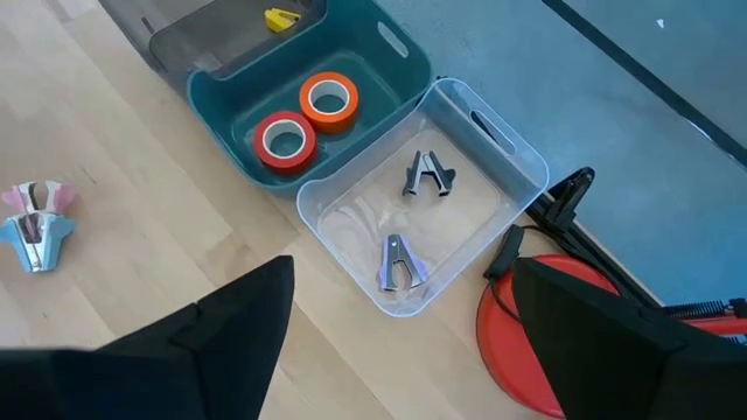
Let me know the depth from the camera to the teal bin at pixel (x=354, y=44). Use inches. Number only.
16.7

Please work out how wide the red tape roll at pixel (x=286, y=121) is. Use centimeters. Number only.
6.1

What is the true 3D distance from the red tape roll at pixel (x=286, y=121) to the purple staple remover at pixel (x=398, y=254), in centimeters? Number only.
17.5

